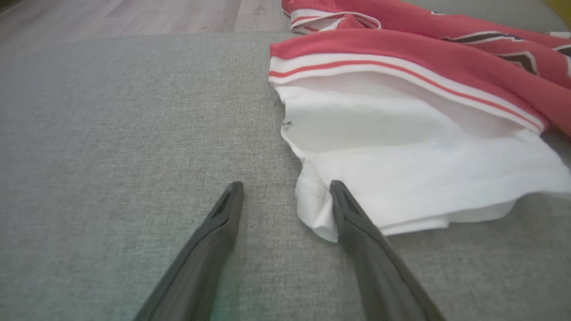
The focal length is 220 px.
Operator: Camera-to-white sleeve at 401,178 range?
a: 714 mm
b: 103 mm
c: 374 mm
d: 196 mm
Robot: b
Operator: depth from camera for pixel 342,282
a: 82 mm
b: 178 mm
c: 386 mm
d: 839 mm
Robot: a
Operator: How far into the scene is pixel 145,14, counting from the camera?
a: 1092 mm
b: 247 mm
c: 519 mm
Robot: a
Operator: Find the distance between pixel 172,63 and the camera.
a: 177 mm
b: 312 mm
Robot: a
